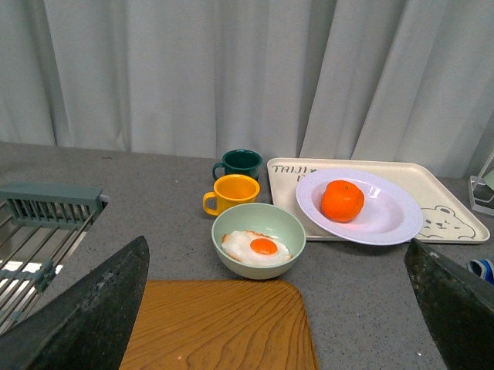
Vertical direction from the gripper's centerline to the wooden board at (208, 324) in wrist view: down
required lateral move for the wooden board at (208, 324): left
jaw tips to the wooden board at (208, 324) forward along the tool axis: 15.5 cm
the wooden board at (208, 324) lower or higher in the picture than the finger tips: lower
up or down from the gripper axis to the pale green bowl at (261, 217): down
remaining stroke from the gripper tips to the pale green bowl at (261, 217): 33.0 cm
